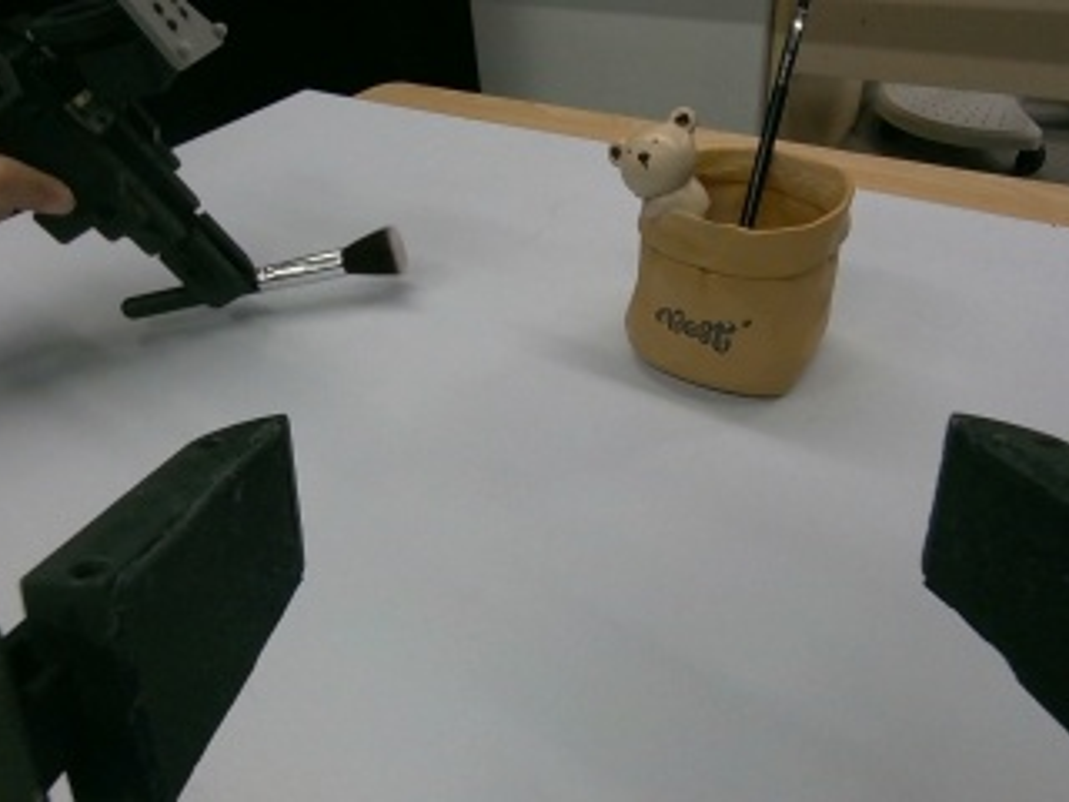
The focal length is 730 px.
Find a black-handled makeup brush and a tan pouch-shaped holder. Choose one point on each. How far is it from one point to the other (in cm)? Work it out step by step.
Black-handled makeup brush: pixel (766, 138), depth ≈ 28.4 cm
Tan pouch-shaped holder: pixel (733, 299), depth ≈ 26.3 cm
Offset across the image ≈ 6.9 cm
Depth offset = 28.4 - 26.3 = 2.1 cm
Straight-line distance = sqrt(offset across the image^2 + depth offset^2) = sqrt(6.9^2 + 2.1^2) = 7.2 cm
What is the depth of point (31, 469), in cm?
30.5
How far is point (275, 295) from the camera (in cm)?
39.5
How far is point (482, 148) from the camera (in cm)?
52.0
